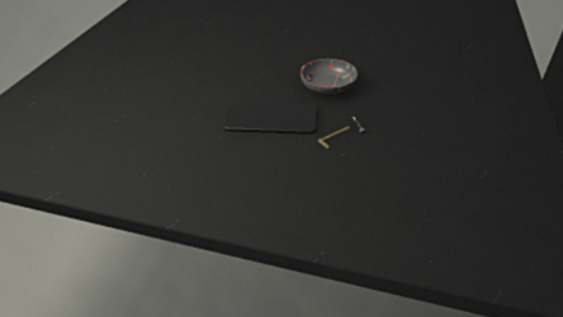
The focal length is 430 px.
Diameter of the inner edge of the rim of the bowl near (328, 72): 9.6 centimetres
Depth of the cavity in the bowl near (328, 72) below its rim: 2.5 centimetres
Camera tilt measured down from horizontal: 42°
